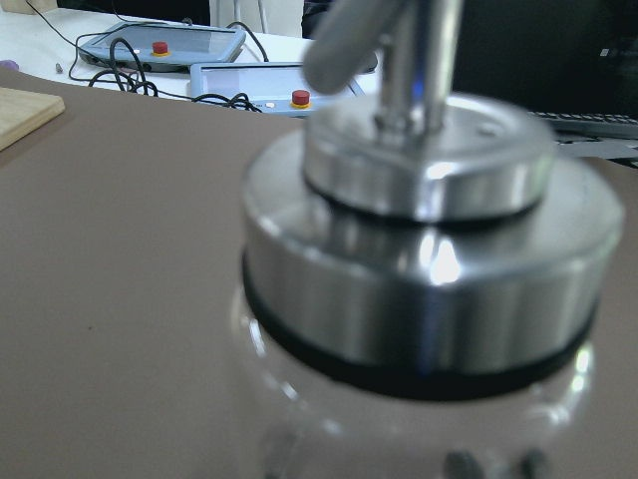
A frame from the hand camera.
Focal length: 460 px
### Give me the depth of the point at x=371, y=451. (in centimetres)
23.5 centimetres

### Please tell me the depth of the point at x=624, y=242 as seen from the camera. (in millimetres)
394 millimetres

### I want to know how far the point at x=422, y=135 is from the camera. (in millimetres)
316 millimetres

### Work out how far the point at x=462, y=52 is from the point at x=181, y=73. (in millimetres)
588 millimetres

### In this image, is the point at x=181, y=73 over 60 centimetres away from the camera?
yes

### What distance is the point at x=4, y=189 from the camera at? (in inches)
15.4 inches

